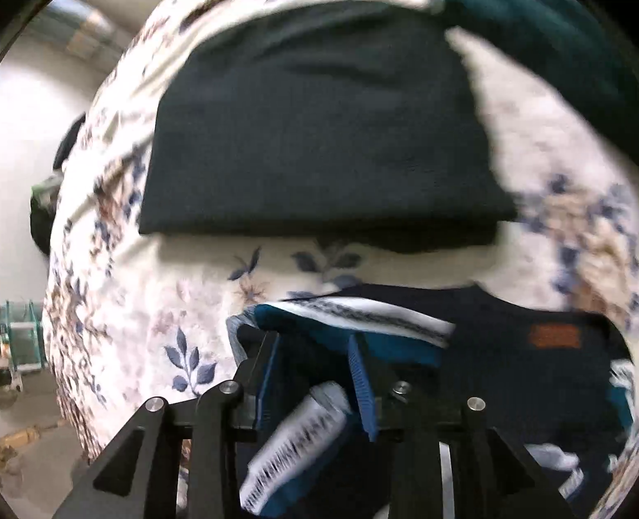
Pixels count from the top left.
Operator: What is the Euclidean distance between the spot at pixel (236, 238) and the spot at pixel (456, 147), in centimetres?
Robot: 15.2 cm
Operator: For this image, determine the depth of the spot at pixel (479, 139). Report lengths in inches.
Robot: 4.2 in
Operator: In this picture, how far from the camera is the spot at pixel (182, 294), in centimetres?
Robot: 18.3 cm
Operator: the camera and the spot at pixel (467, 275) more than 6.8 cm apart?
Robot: Yes
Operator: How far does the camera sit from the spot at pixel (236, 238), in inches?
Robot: 6.9 in
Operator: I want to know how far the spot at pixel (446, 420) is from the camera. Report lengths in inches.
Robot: 2.3 in
